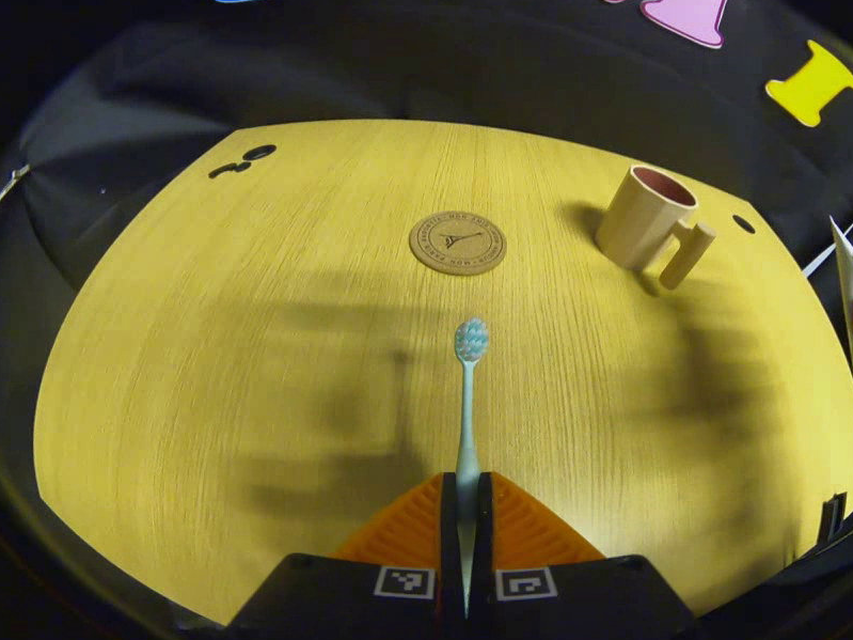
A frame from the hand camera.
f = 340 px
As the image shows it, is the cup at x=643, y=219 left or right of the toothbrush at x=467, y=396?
right

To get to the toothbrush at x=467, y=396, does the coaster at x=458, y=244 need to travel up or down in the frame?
down

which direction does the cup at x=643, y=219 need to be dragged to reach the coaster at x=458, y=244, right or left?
left

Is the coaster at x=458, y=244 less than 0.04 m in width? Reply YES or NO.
NO

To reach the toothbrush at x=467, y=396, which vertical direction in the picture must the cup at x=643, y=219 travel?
down

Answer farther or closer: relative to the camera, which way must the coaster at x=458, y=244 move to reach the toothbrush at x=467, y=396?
closer

